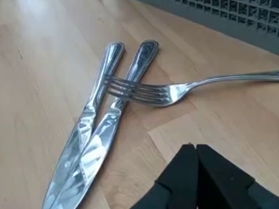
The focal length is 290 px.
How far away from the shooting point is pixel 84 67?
31.1cm

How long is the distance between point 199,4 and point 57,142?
21.1 cm

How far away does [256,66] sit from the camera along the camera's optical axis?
27.1cm

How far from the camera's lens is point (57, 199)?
194 millimetres

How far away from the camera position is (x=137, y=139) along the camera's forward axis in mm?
226

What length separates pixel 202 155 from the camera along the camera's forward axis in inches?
3.61

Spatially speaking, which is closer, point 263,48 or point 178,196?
point 178,196

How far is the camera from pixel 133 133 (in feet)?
0.757

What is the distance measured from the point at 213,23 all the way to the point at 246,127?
5.82 inches

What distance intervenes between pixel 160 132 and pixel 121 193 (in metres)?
0.058

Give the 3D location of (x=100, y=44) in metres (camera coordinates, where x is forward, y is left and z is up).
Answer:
(0.342, 0.043, 0.069)

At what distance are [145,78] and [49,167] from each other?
119 millimetres

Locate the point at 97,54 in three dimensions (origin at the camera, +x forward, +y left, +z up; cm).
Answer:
(32.6, 4.5, 5.5)

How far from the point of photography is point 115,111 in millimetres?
248

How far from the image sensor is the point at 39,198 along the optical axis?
20.1cm

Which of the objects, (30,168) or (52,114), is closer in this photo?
(30,168)
